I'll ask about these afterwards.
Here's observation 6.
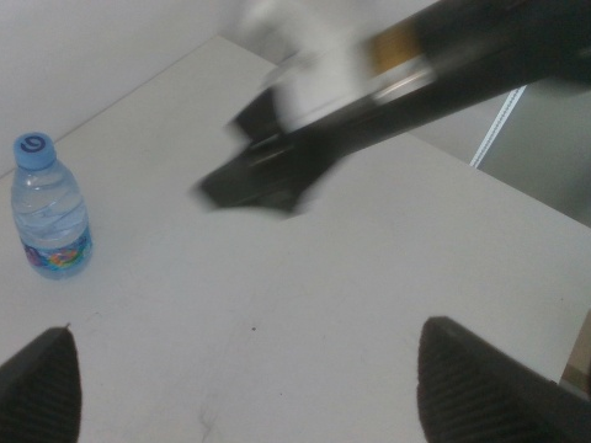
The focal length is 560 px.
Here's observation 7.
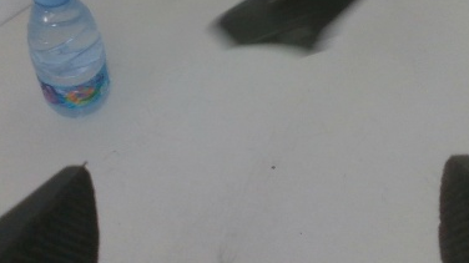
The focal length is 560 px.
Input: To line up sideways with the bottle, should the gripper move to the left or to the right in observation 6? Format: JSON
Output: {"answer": "left"}
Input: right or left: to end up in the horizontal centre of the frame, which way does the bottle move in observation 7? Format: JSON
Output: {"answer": "right"}
